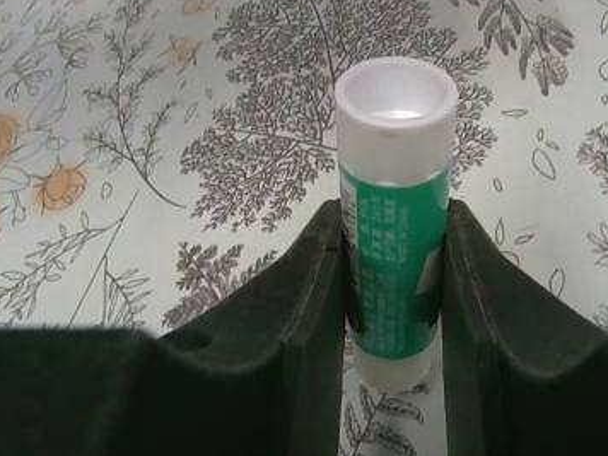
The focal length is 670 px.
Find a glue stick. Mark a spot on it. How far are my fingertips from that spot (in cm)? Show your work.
Where the fingertips would meet: at (397, 215), depth ≈ 14.9 cm
Glue stick: at (393, 103), depth ≈ 10.4 cm
Ahead = object depth - fingertip depth = 10.4 - 14.9 = -4.5 cm
Right of the fingertips ≈ 0.0 cm
Down from the fingertips ≈ -2.3 cm
Total distance = √(ahead² + right² + down²) = √((-4.5)² + 0.0² + (-2.3)²) = 5.1 cm
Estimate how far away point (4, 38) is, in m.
0.311
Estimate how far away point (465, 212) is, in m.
0.140
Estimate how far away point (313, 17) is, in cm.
25.6
